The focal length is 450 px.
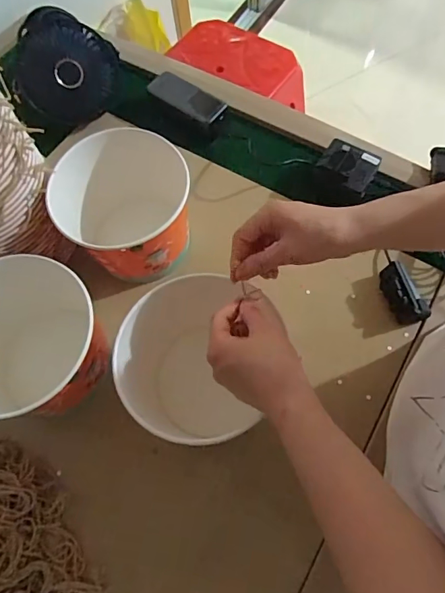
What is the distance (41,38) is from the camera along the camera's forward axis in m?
0.643

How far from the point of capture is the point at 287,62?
3.183 ft

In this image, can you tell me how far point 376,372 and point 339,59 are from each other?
6.041 feet

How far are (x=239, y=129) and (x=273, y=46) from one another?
1.403ft

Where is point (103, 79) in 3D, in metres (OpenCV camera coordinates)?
(-0.189, -0.345, 0.688)

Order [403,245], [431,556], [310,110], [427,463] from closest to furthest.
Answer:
[431,556] < [427,463] < [403,245] < [310,110]

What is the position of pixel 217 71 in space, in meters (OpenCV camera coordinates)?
(-0.011, -0.524, 0.994)

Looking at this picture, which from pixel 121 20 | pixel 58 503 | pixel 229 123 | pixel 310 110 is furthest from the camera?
pixel 310 110

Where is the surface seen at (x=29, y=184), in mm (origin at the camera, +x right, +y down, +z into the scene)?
(-214, -126, 492)

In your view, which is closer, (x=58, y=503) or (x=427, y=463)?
(x=427, y=463)

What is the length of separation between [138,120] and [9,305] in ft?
1.190

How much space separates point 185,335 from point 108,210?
209mm

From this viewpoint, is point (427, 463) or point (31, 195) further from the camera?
point (31, 195)

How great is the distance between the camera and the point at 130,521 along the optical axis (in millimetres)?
513

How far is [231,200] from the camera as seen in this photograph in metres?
0.647

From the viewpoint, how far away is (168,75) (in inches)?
26.79

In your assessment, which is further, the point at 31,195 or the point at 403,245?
the point at 31,195

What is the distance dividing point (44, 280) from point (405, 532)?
1.566ft

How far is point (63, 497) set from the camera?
1.661 ft

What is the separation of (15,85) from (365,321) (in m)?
0.611

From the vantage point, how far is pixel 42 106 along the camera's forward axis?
26.51 inches

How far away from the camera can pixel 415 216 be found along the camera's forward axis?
0.360 metres

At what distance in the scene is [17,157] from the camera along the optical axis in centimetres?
46.3
